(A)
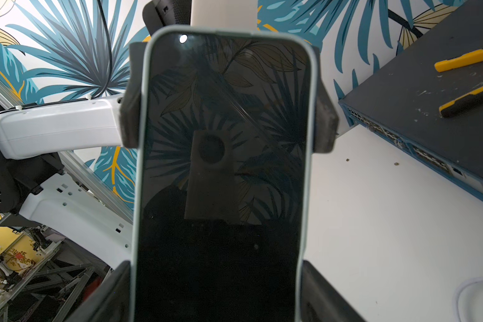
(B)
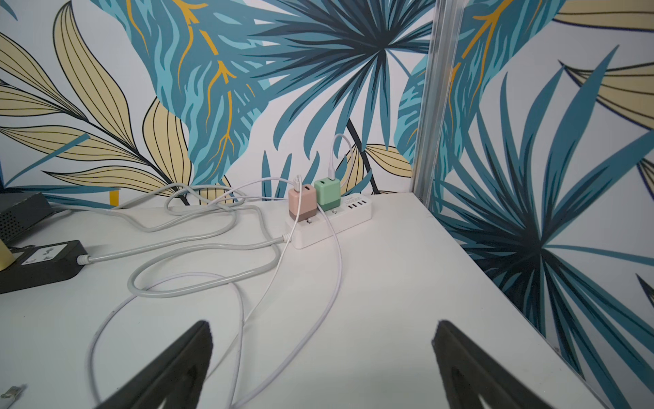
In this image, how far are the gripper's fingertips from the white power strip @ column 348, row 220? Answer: Approximately 30.4 cm
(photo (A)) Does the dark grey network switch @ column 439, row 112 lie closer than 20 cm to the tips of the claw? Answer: No
